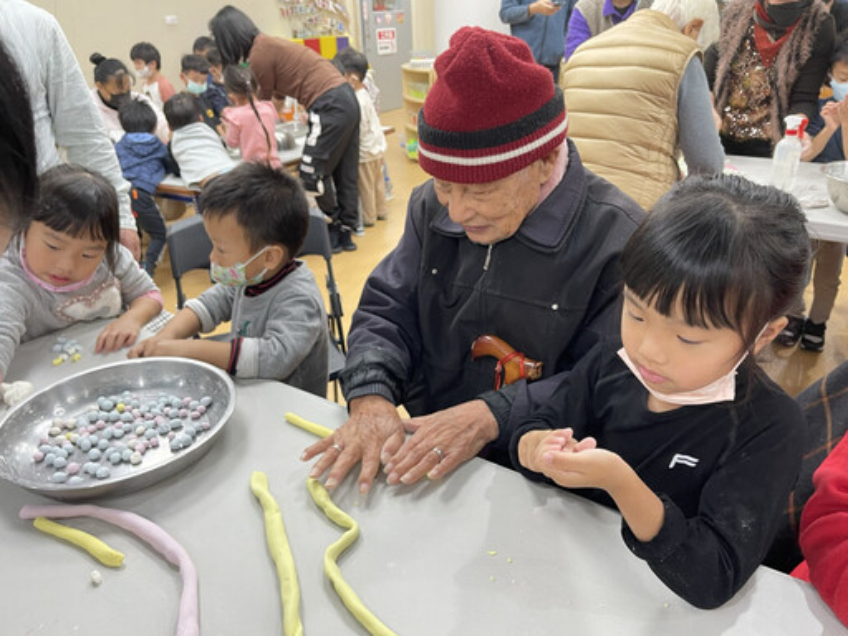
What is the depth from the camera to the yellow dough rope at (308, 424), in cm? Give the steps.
Edges: (284, 415), (331, 434)
Physical size across the view ~ 10.6 cm
Size in pixels = sqrt((331 - 284)**2 + (434 - 415)**2) = 51 px
Focal length ~ 600 px
Depth = focal length * physical size / size in pixels = 600 * 10.6 / 51 = 124.7 cm
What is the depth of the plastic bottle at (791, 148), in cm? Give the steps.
Edges: (797, 114), (778, 188)
Physical size across the view ~ 29.9 cm
Size in pixels = sqrt((797 - 778)**2 + (188 - 114)**2) = 76 px
Depth = focal length * physical size / size in pixels = 600 * 29.9 / 76 = 236.1 cm
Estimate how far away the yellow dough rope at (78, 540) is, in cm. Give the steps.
Edges: (35, 517), (122, 565)
Physical size across the view ~ 16.5 cm
Size in pixels = sqrt((122 - 35)**2 + (565 - 517)**2) = 99 px
Depth = focal length * physical size / size in pixels = 600 * 16.5 / 99 = 100.0 cm
